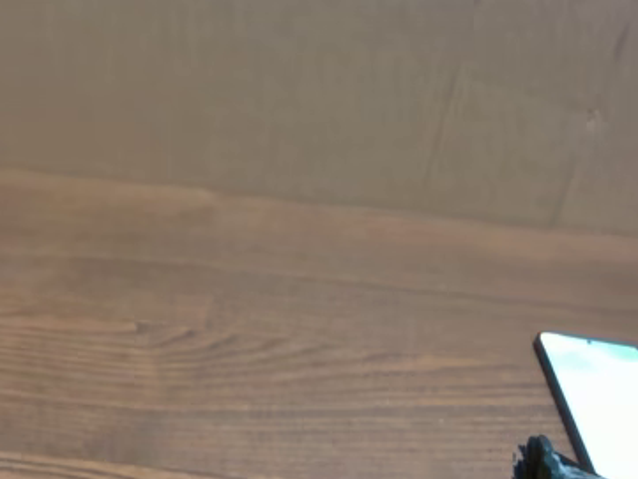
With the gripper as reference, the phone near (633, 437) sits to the right.
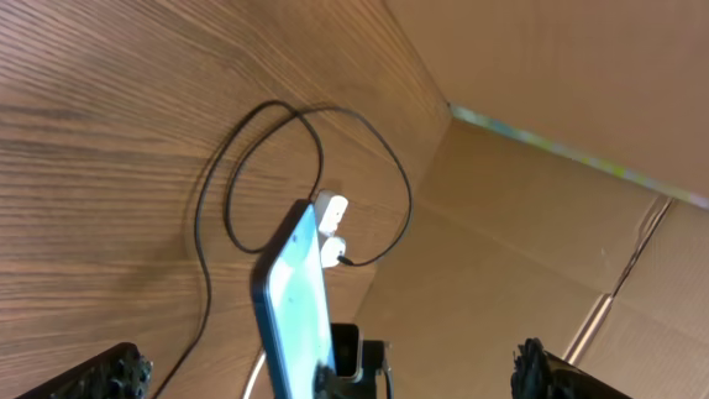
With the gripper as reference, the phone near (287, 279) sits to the left.
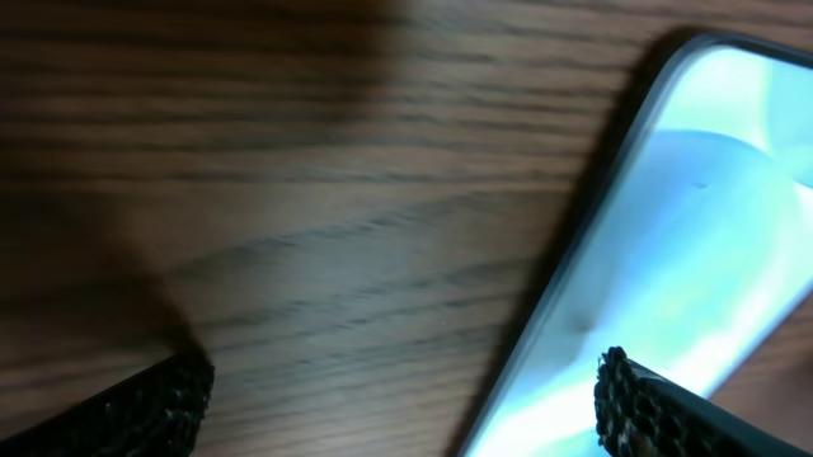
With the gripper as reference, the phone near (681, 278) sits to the right.
